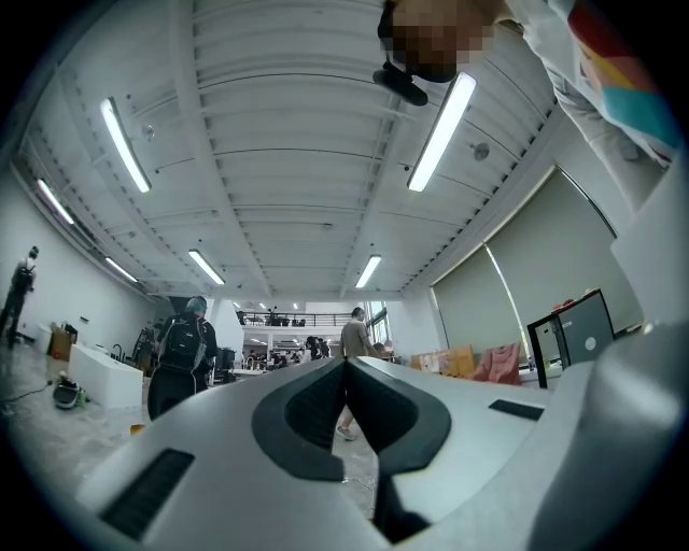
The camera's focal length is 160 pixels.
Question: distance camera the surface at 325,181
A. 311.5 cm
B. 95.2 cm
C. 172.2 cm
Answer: C. 172.2 cm

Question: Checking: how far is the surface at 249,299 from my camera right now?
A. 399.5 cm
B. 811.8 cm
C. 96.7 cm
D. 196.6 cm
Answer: A. 399.5 cm

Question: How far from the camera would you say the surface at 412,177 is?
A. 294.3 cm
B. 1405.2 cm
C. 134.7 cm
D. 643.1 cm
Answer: C. 134.7 cm

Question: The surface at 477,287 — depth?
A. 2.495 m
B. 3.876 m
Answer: A. 2.495 m

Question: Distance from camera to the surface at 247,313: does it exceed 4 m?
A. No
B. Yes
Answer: B. Yes

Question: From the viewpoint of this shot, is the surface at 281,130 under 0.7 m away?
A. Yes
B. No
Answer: B. No

